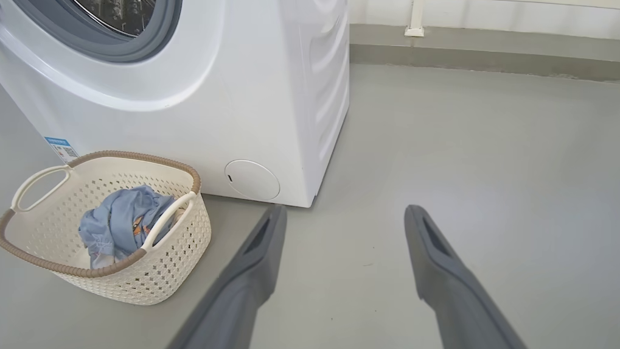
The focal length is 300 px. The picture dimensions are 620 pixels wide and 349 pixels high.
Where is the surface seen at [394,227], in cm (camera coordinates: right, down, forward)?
(15.6, 9.9, 55.1)

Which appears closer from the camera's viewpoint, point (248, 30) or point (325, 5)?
point (248, 30)

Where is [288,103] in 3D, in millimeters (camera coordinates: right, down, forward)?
(-30, -97, 420)

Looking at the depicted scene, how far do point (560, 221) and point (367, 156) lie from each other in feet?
1.317

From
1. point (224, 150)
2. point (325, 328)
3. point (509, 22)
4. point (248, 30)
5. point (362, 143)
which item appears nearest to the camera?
point (248, 30)

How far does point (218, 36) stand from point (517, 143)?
704 millimetres

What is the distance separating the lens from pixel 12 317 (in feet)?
1.644

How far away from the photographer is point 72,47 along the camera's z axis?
1.563 feet

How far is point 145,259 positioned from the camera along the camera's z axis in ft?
1.343

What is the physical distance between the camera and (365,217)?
57.6 centimetres

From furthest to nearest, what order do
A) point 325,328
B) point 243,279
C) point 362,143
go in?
point 362,143 → point 325,328 → point 243,279

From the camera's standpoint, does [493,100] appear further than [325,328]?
Yes

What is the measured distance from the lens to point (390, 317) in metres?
0.435

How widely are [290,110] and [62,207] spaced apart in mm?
446

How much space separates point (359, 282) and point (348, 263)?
0.037 metres

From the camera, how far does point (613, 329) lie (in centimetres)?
38.0

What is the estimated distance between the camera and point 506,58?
0.948 m

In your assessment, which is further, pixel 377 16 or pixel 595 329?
pixel 377 16

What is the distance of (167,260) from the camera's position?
445 mm

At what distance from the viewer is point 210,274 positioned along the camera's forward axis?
0.519 meters

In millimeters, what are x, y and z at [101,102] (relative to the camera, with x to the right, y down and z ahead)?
(-350, -122, 524)

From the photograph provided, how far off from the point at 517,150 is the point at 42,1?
947 mm

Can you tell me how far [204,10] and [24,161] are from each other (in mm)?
779
